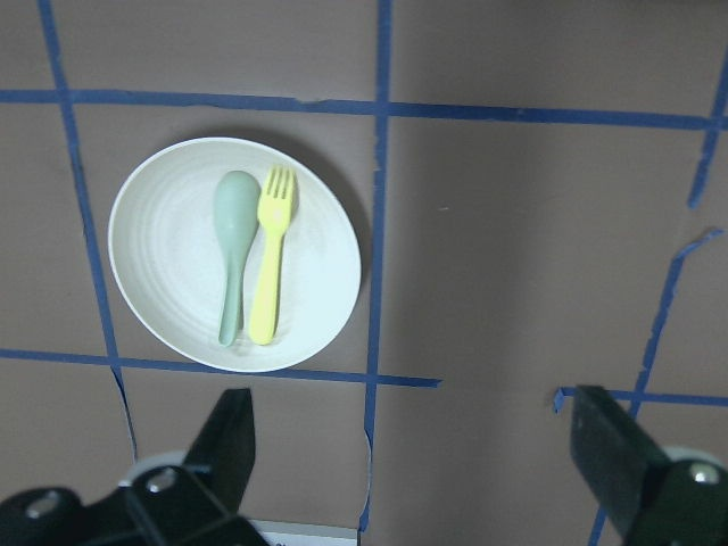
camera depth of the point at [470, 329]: 45.9 cm.
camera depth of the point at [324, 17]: 36.6 cm.
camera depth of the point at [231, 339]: 45.0 cm.
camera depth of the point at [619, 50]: 36.4 cm.
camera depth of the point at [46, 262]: 45.5 cm.
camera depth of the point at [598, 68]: 37.0 cm.
